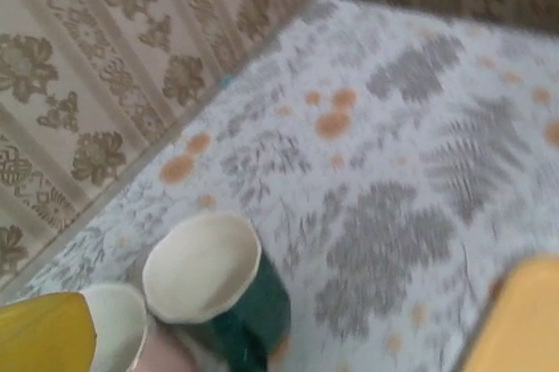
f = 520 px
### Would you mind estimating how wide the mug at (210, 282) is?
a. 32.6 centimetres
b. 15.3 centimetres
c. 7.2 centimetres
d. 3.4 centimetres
c

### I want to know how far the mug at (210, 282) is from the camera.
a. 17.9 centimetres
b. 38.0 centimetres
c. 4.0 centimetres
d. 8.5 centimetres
b

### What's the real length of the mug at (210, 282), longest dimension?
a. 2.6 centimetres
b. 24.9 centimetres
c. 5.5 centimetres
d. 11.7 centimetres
d

